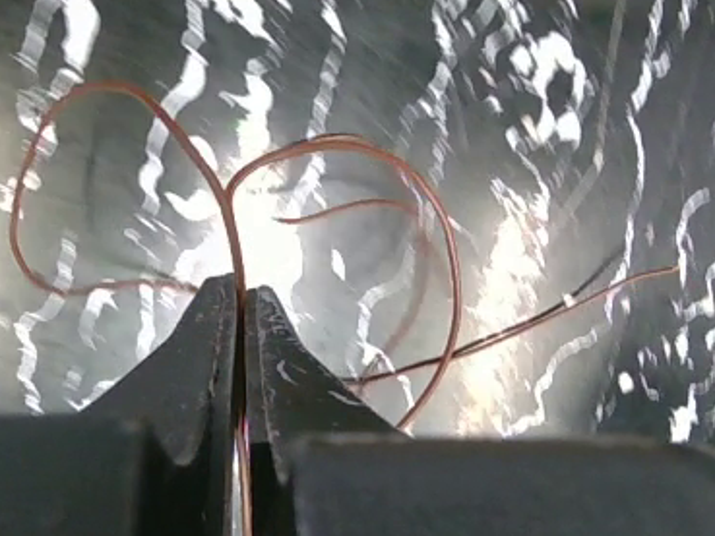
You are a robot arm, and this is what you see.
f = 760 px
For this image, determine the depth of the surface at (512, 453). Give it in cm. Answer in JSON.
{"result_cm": 4.1}

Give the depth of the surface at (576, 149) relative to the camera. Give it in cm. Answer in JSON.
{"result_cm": 31.7}

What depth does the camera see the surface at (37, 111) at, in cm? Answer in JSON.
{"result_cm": 25.6}

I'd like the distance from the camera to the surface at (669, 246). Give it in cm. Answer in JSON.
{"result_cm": 34.1}

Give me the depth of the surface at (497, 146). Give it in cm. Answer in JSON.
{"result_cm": 30.8}

